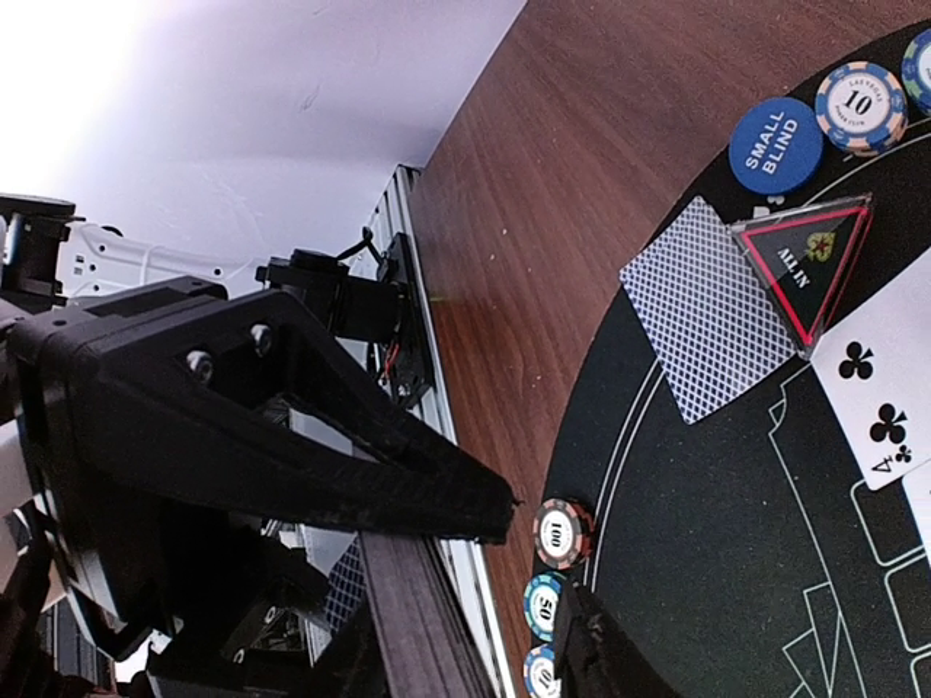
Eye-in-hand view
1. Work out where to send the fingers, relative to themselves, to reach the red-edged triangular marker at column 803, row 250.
Right by 129 millimeters, up by 56 millimeters, forward by 103 millimeters.
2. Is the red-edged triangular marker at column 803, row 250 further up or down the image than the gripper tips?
Up.
